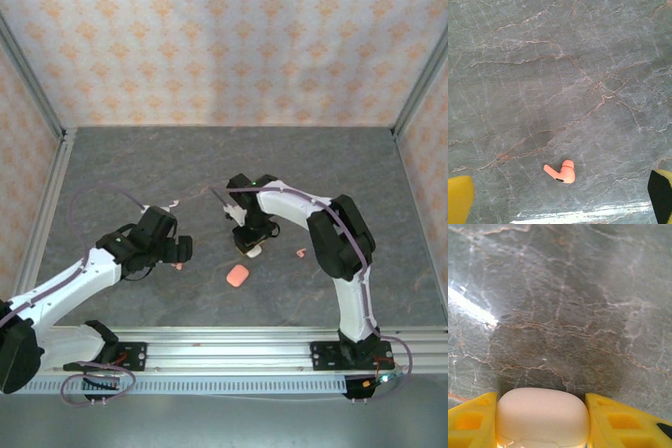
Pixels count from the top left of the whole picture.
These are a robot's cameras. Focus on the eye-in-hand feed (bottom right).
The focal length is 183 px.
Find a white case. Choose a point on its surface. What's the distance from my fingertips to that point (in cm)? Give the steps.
Where the fingertips would meet: at (545, 403), depth ≈ 9.3 cm
White case: at (542, 413), depth ≈ 7.5 cm
Forward = object depth − fingertip depth = 7.5 − 9.3 = -1.8 cm
Right of the fingertips ≈ -0.1 cm
Down from the fingertips ≈ -0.3 cm
Straight-line distance = √(forward² + right² + down²) = √((-1.8)² + (-0.1)² + (-0.3)²) = 1.8 cm
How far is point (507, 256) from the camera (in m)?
0.066
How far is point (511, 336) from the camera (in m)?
0.081
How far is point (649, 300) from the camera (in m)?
0.067
